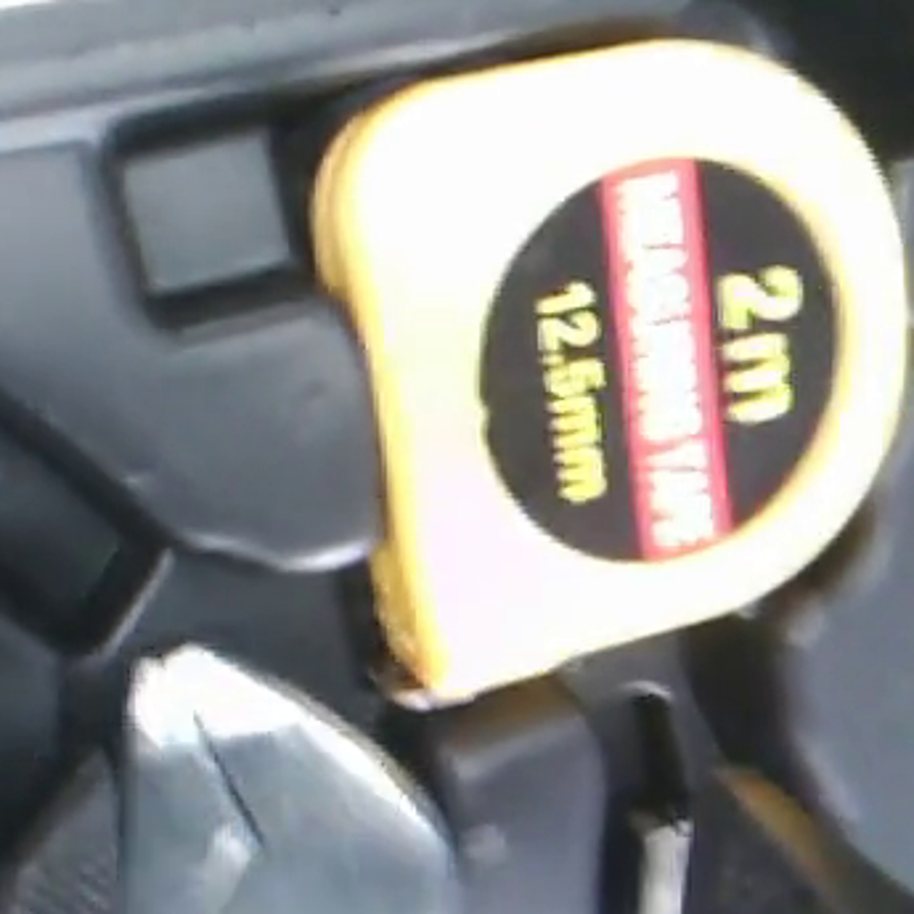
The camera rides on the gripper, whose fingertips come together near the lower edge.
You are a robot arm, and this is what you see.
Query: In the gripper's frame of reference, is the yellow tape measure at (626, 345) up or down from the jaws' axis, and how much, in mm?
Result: up by 44
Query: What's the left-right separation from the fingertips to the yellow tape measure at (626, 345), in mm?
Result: right by 25
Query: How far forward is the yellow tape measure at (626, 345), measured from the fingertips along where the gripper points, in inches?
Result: 1.3
